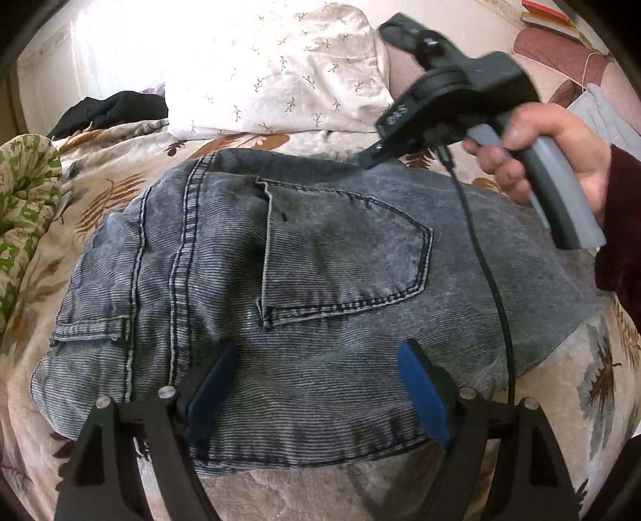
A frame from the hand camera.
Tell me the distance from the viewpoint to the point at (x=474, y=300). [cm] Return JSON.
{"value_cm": 13.5}
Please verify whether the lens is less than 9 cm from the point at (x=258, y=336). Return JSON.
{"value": false}
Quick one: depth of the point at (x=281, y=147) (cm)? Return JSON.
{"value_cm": 28.7}
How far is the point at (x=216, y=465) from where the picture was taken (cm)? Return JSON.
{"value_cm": 7.2}
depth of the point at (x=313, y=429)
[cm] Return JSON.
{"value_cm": 8.6}
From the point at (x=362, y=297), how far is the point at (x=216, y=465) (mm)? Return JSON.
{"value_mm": 111}
